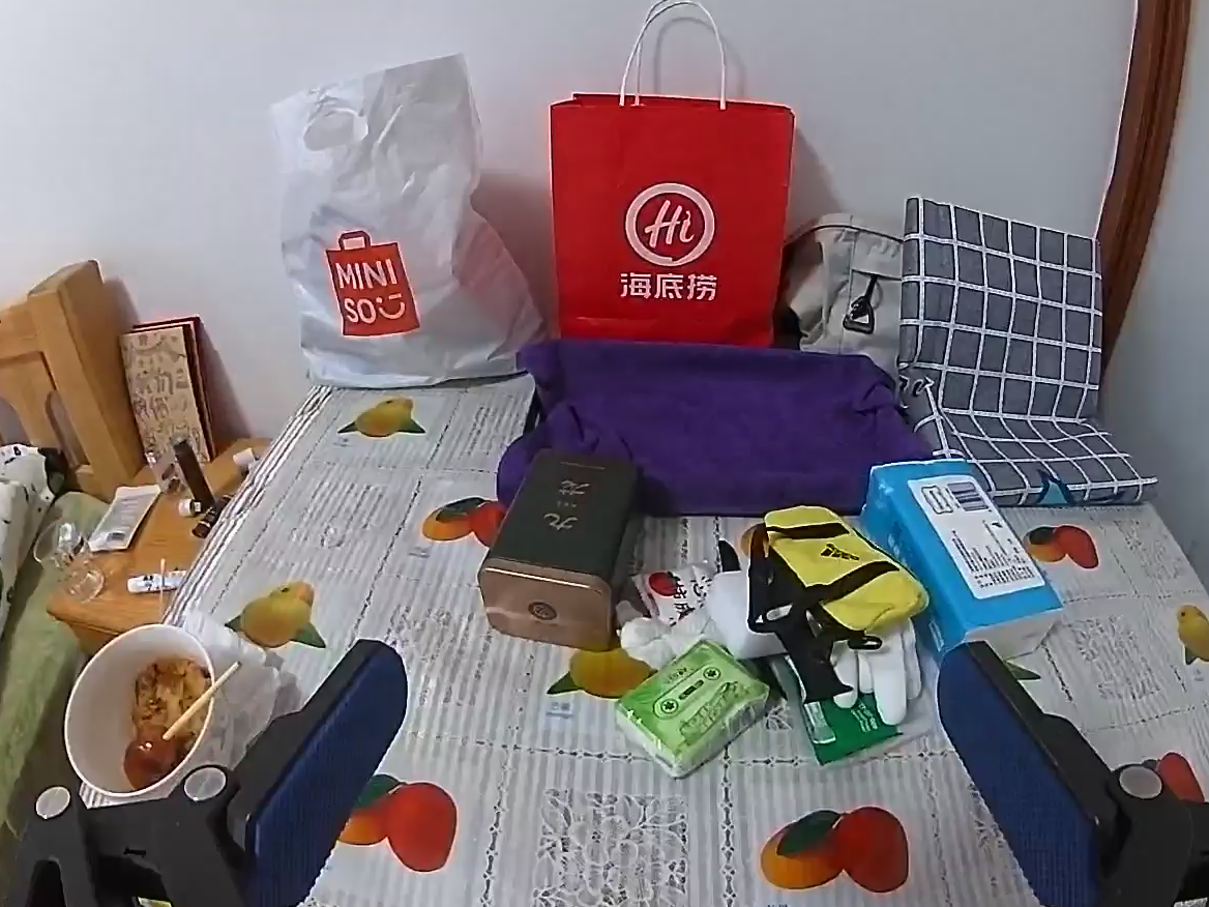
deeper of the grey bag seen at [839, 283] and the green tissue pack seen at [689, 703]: grey bag
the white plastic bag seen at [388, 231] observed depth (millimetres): 482
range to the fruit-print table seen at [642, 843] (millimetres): 294
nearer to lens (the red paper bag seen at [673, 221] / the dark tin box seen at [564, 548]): dark tin box
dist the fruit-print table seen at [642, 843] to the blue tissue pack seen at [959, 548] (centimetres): 27
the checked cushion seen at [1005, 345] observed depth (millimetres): 593
